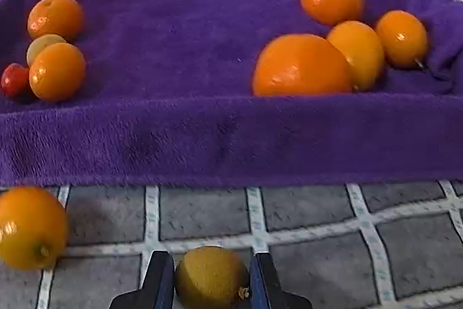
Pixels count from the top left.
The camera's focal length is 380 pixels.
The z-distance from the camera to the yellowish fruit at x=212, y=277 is 11.5cm.
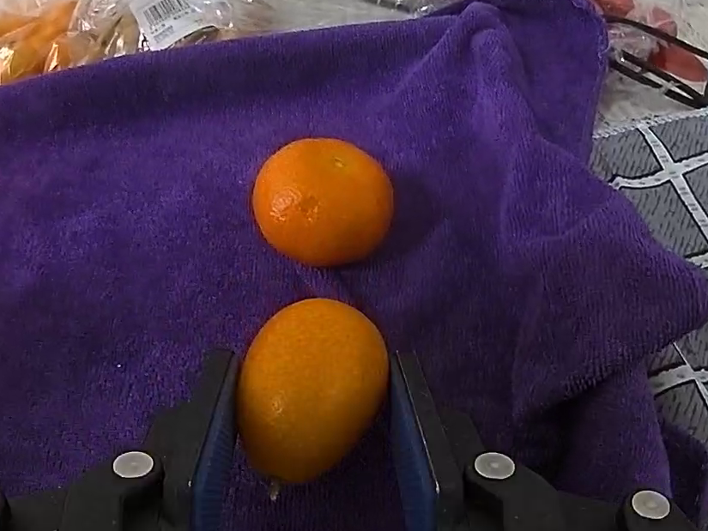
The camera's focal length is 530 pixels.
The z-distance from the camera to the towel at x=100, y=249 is 17.7cm.
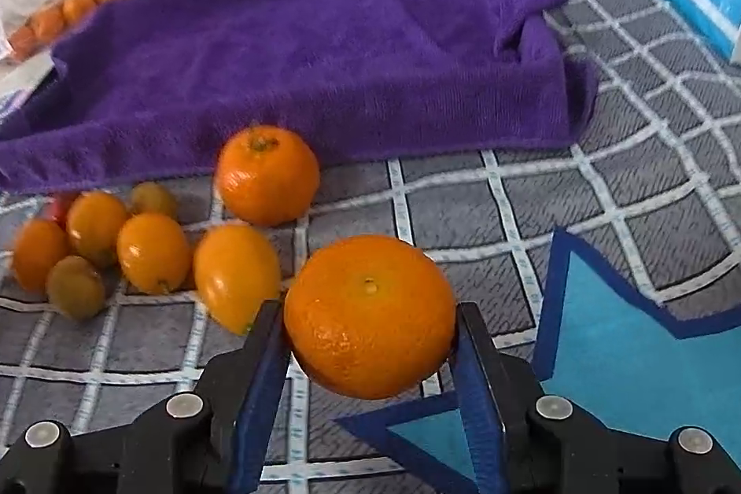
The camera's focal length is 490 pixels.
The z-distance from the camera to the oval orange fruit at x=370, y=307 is 9.8cm.
